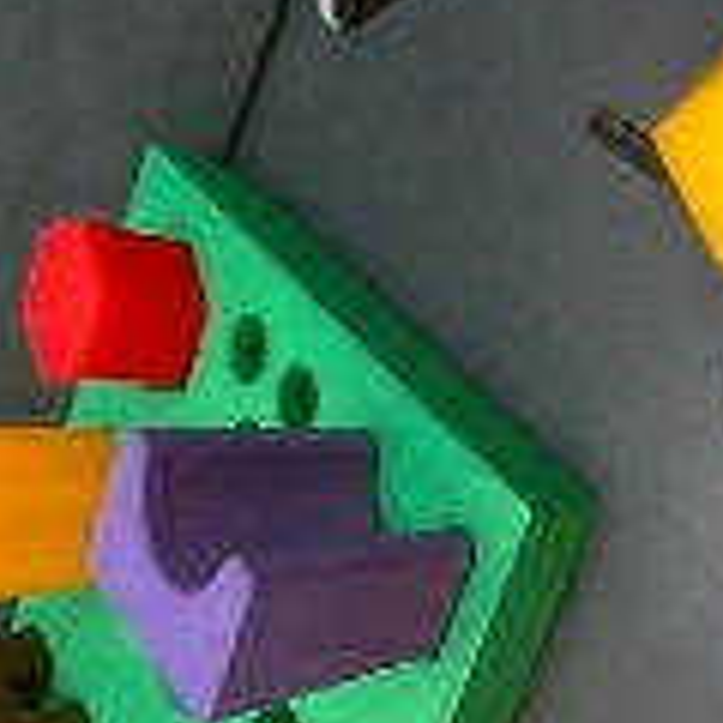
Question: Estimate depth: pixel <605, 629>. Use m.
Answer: The camera is 0.336 metres from pixel <605, 629>.

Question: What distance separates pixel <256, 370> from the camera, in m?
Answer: The camera is 0.407 metres from pixel <256, 370>.

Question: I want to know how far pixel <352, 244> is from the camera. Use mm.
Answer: Around 422 millimetres.

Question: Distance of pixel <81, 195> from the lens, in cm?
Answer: It's 47.2 centimetres away.

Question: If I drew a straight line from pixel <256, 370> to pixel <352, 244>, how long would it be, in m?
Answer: Around 0.060 metres.

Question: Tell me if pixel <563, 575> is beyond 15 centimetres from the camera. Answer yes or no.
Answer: yes

